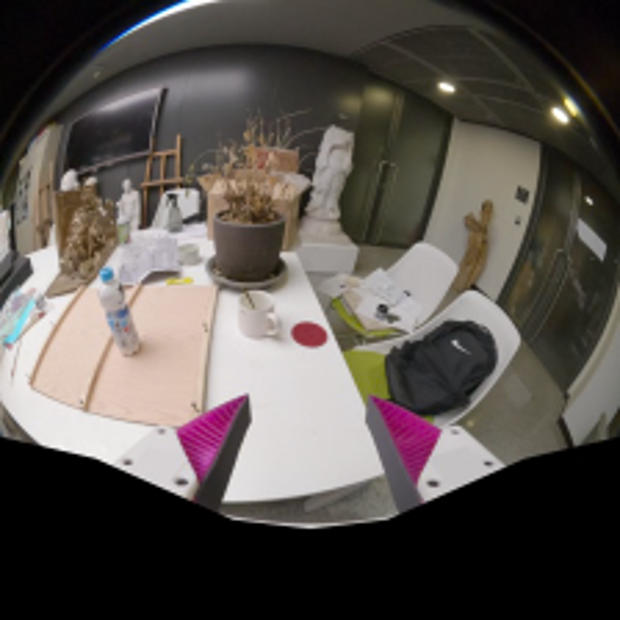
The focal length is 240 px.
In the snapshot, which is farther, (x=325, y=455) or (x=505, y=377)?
(x=505, y=377)

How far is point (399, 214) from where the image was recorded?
3421 millimetres

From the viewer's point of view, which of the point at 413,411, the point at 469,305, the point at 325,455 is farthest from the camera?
the point at 469,305

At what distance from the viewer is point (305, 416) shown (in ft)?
1.360

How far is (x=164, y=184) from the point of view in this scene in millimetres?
2016

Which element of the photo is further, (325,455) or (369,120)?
(369,120)

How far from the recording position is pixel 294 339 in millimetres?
581

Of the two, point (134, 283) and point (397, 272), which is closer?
point (134, 283)

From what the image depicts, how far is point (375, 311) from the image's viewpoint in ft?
3.994

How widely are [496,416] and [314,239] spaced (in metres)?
2.395

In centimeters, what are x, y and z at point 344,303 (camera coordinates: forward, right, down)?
(130.7, 17.9, -3.0)

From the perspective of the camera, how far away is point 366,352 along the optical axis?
1.010 meters

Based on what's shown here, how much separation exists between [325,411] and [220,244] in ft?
1.727

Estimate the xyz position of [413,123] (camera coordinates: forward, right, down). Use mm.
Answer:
(2480, 1499, -2720)

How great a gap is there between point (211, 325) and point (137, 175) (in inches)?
102.54

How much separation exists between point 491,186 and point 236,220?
3.500 meters

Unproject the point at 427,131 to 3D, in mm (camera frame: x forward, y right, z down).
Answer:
(2585, 1775, -2709)

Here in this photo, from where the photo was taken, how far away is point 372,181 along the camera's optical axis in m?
2.993

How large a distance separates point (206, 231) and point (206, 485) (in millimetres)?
1204

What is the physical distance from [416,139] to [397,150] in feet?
1.419

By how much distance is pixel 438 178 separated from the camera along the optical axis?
3148 millimetres

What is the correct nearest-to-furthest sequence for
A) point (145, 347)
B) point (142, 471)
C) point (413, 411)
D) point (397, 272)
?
1. point (142, 471)
2. point (145, 347)
3. point (413, 411)
4. point (397, 272)

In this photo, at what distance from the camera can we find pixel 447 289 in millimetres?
1119
